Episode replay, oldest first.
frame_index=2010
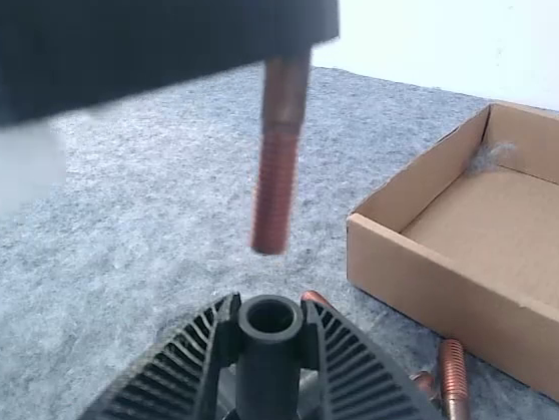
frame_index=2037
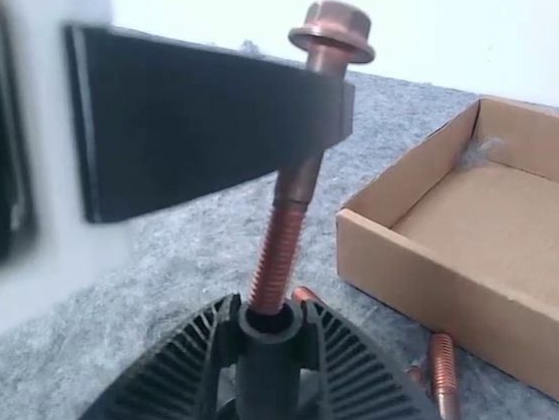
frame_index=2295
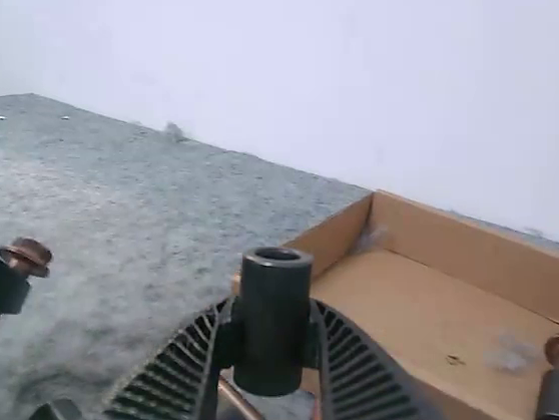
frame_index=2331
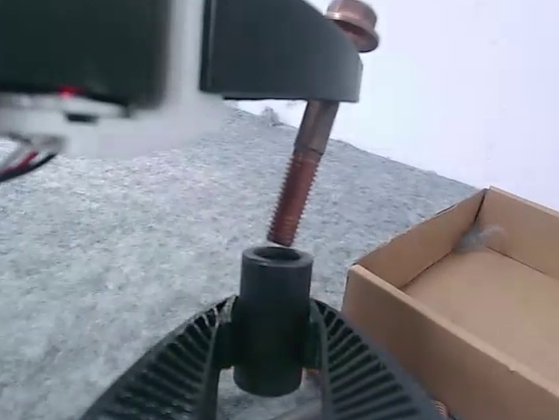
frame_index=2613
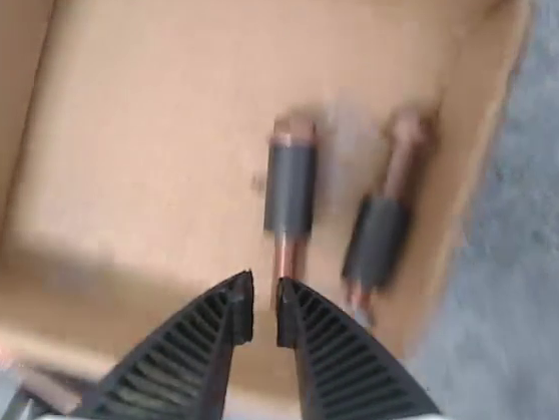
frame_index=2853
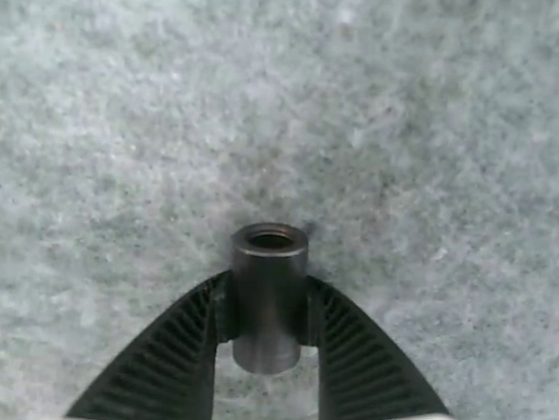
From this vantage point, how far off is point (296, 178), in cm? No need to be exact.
The camera is 12 cm from point (296, 178).
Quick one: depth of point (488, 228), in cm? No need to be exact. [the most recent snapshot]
12 cm.
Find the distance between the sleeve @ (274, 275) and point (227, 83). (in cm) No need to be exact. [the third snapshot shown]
42 cm
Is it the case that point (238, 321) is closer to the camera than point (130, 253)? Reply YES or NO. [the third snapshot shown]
YES
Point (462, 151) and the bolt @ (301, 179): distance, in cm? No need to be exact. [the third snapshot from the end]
I get 32 cm.
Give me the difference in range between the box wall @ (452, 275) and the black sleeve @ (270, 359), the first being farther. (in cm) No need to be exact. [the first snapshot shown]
Just about 5 cm.
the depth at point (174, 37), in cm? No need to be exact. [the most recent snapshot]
It's roughly 11 cm from the lens.
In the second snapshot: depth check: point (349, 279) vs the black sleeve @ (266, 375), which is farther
That would be point (349, 279).
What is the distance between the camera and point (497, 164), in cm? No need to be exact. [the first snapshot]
Roughly 28 cm.
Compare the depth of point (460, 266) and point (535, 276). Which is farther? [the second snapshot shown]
Point (535, 276), I'd say.
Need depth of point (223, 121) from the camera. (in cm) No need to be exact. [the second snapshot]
About 7 cm from the camera.
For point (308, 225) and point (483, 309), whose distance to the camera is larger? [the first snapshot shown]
Point (308, 225).
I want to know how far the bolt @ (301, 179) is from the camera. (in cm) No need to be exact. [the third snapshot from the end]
I'd estimate 13 cm.
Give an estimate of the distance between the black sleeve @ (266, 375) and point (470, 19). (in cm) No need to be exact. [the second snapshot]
~33 cm
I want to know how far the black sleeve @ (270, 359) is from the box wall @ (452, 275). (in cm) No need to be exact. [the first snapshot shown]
Estimated: 9 cm.
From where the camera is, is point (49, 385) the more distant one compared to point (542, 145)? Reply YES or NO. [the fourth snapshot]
NO
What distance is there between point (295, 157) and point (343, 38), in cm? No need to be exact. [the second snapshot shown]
About 3 cm, straight-line.
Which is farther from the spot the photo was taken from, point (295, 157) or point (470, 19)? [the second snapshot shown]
It would be point (470, 19).
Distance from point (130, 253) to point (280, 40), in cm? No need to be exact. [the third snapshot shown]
I get 27 cm.
